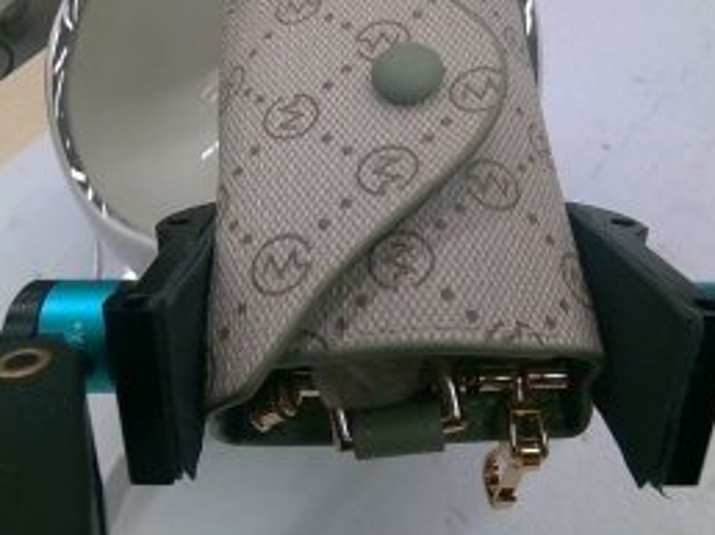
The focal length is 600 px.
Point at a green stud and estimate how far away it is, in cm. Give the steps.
Pixel: (408, 67)
Endpoints: (372, 73), (444, 73)
Apparent size = 444 − 372 = 72 px
Physical size ≈ 1.1 cm
Depth = focal length × physical size ÷ apparent size = 600 × 1.1 ÷ 72 = 9.2 cm
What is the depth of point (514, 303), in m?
0.081
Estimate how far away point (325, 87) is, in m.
0.092
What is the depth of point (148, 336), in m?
0.071
